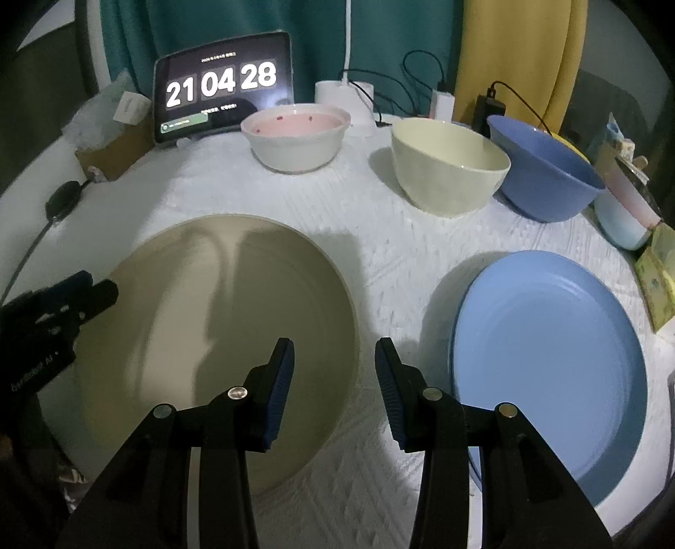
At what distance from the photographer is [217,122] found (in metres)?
0.337

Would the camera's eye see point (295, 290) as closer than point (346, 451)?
No

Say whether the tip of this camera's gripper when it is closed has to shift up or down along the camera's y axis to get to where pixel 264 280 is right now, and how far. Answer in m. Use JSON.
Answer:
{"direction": "up", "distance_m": 0.034}

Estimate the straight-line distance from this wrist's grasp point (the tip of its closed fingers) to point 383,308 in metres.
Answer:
0.054

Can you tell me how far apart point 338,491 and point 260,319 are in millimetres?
112

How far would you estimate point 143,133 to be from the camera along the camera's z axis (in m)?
0.313

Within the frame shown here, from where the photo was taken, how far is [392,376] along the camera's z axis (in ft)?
0.292

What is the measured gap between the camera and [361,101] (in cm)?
33.2

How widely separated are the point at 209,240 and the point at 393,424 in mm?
179

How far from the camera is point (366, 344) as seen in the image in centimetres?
15.3

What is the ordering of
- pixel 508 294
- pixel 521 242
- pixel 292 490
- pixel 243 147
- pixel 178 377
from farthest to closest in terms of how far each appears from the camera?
pixel 243 147
pixel 521 242
pixel 508 294
pixel 178 377
pixel 292 490

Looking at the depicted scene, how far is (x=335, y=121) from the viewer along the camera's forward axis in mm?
274

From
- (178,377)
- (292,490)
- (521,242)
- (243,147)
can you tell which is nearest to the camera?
(292,490)

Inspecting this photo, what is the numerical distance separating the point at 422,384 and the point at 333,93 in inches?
15.60

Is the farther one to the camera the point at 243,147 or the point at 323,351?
the point at 243,147

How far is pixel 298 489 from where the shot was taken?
9.8 centimetres

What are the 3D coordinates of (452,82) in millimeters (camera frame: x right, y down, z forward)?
(203, -334, 322)

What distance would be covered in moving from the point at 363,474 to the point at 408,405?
68mm

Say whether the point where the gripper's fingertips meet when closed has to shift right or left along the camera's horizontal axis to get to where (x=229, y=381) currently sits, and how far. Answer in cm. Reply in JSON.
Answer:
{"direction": "left", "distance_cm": 6.1}

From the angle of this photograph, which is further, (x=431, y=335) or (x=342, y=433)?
(x=431, y=335)

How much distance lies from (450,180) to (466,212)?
52 millimetres

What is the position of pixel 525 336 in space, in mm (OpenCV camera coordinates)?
(131, 41, 140)

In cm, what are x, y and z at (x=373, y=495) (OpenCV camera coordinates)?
(2.0, 11.1, 9.7)

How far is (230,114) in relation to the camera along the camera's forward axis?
1.103 ft

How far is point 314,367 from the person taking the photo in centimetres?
13.4

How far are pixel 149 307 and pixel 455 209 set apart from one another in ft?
0.875

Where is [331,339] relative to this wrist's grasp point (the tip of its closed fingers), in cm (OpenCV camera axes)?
(-0.2, -0.3, 0.9)
